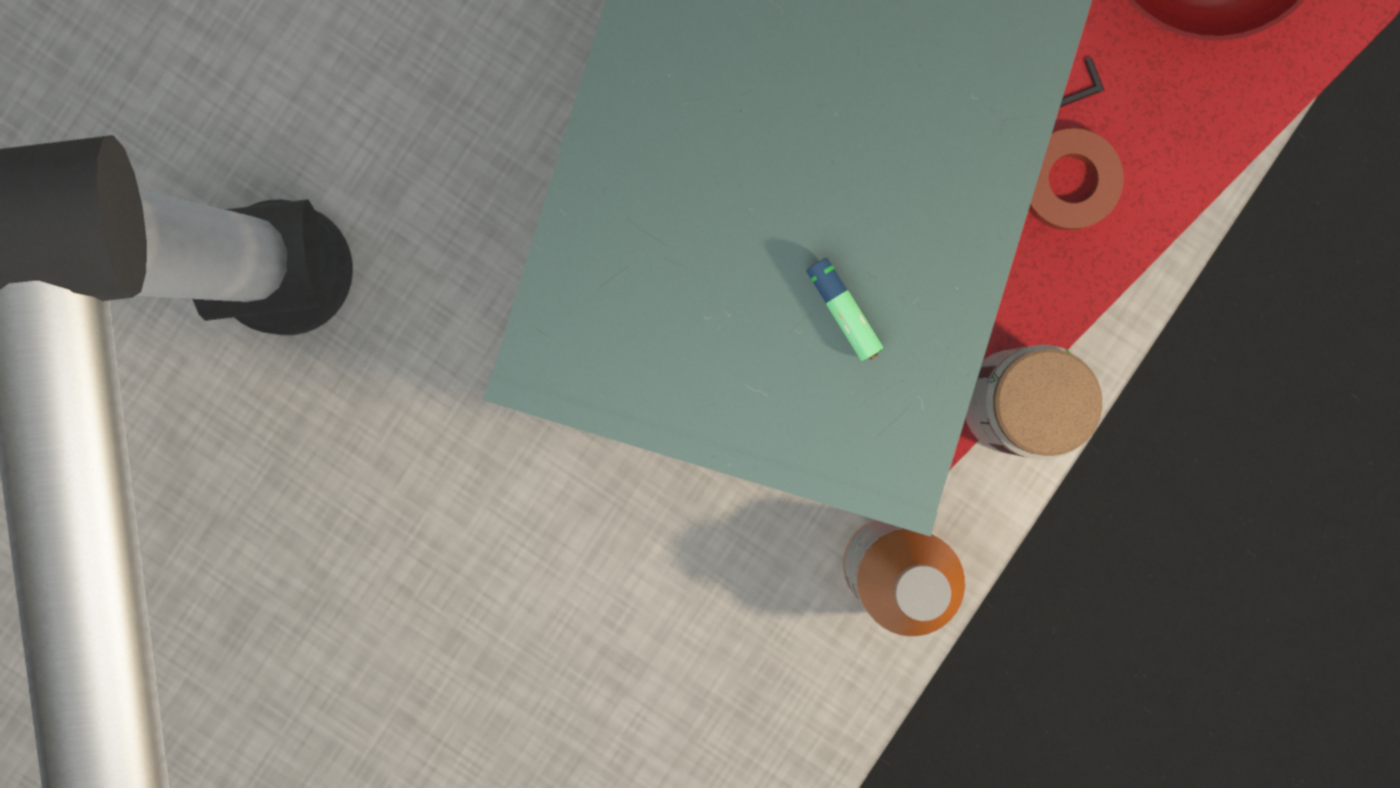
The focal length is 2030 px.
The depth gap between the battery seen at column 844, row 309 and the farther bottle seen at column 904, row 578 is 0.3 m.
In camera coordinates, the jar seen at column 1035, row 402 has a depth of 1.2 m.
The distance separating the bottle seen at column 904, row 578 and the point at column 1009, row 712 is roughly 1.1 m.
The camera is separated from the point at column 1009, row 712 by 2.2 m.
From the battery seen at column 844, row 309 to the jar seen at column 1035, row 402 it is 0.4 m.
From the viewpoint of this photo, the point at column 814, row 731 is 1.3 m away.
